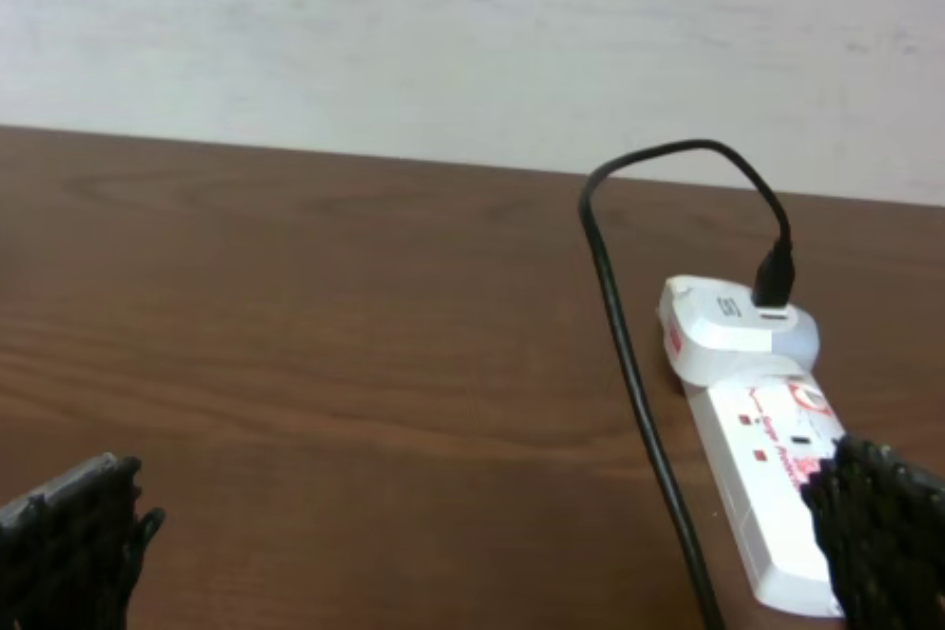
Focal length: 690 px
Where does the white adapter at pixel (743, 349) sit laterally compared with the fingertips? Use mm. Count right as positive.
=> 135
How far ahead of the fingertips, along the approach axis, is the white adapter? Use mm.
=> 212
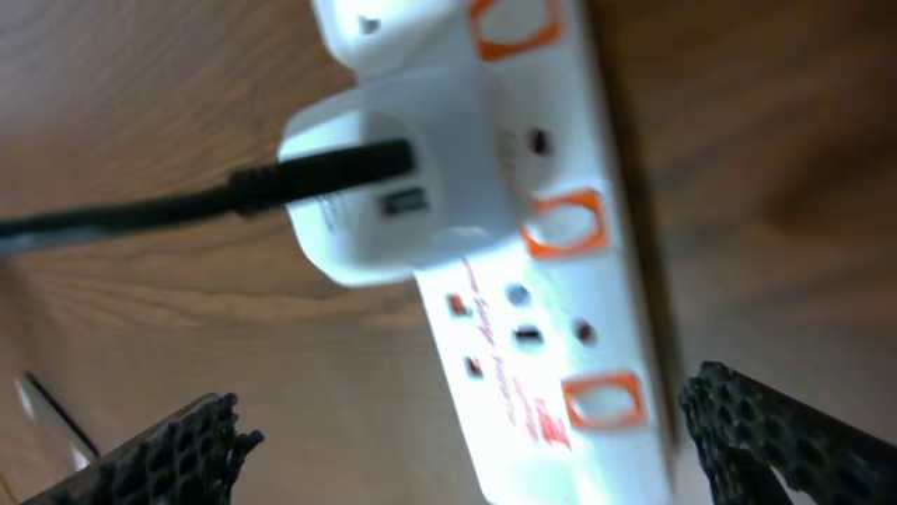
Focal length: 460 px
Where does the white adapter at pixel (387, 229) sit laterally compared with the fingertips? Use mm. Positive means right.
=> -14
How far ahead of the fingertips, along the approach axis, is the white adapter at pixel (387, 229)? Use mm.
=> 32
